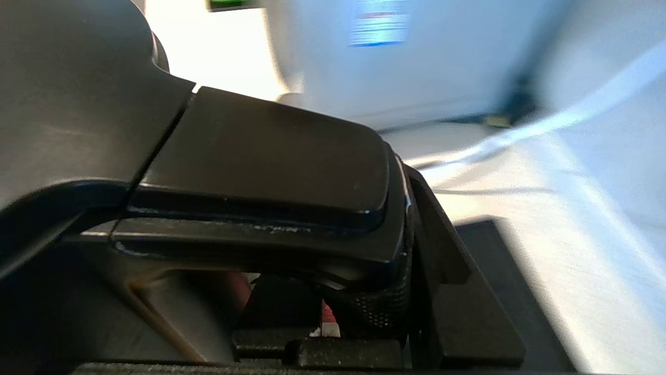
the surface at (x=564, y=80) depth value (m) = 0.48
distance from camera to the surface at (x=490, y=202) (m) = 0.49
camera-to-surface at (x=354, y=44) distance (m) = 0.40
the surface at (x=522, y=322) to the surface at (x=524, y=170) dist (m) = 0.25
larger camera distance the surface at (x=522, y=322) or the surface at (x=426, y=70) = surface at (x=426, y=70)
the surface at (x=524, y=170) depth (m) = 0.53
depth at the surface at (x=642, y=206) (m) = 0.41
